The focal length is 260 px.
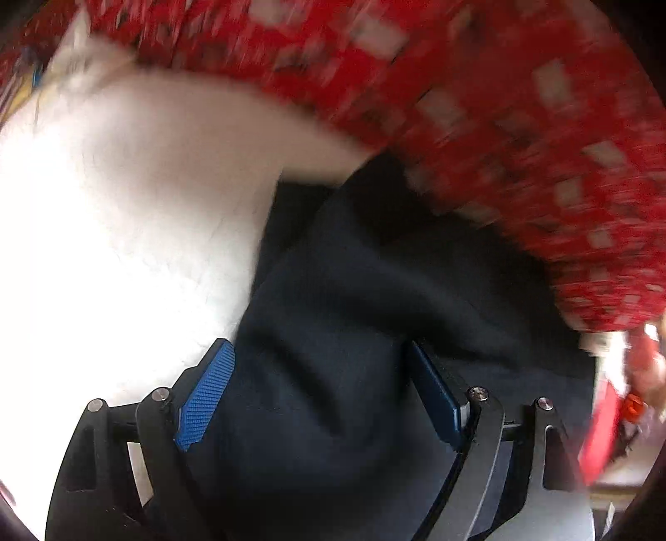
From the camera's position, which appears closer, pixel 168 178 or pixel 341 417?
pixel 341 417

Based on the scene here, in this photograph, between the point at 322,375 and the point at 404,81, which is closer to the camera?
the point at 322,375

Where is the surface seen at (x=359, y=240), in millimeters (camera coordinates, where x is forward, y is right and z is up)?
(135, 20, 17)

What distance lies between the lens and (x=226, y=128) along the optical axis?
0.554ft

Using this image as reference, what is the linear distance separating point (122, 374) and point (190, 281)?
0.072 m

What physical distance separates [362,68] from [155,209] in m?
0.179

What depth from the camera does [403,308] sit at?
13.1 cm

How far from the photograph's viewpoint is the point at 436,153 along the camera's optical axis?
7.61 inches

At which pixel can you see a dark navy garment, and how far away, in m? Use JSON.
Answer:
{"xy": [354, 271], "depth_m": 0.130}

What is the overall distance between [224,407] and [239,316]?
5.1 cm

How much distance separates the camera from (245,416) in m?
0.114

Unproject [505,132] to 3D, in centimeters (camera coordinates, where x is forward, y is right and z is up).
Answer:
(13.9, 14.4, 10.9)

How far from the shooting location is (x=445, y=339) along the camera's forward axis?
5.36 inches

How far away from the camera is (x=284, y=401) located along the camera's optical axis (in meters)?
0.117

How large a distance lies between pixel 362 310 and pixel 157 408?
10.4 centimetres

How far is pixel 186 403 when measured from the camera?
68 mm

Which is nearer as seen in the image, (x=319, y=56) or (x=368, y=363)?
(x=368, y=363)

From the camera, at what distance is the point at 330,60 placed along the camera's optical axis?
0.149 meters
